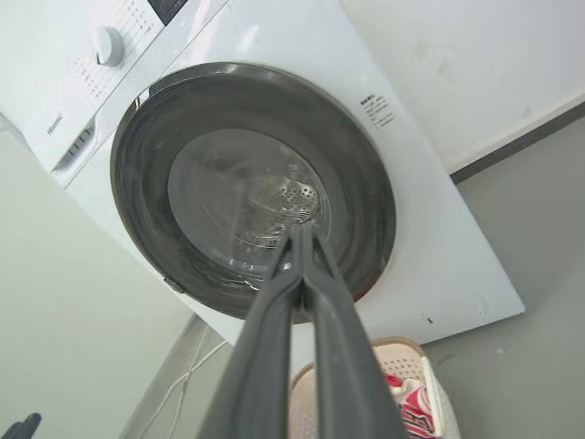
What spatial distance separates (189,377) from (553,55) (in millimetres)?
1670

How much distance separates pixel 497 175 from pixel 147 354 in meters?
1.503

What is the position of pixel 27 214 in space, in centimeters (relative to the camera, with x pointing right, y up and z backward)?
(-101.8, 1.8, -113.8)

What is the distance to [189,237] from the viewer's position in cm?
60.5

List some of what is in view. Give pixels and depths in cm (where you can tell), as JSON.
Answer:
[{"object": "basket", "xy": [427, 372]}, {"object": "door", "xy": [253, 189], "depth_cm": 56.5}]

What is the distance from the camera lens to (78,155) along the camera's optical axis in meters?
0.538

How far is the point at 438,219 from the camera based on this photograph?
1.552ft

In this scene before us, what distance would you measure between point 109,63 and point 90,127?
0.397 feet

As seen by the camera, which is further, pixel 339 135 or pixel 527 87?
pixel 527 87

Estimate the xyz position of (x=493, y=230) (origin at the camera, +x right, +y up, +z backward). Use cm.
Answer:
(52.9, -3.0, -77.9)

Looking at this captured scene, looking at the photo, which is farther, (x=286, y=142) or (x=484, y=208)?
(x=484, y=208)

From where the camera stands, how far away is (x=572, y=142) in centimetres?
81.7

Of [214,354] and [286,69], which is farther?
[214,354]

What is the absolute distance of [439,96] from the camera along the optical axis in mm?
905

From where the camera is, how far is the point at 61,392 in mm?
1004

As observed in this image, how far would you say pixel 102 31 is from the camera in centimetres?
42.5

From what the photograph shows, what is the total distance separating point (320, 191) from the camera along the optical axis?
1.708 ft

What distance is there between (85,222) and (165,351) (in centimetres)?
67.0
